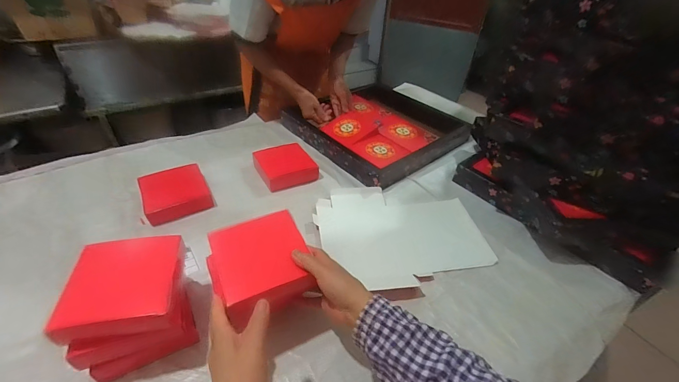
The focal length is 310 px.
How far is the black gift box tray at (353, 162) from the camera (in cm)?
92.7
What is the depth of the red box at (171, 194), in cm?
69.2
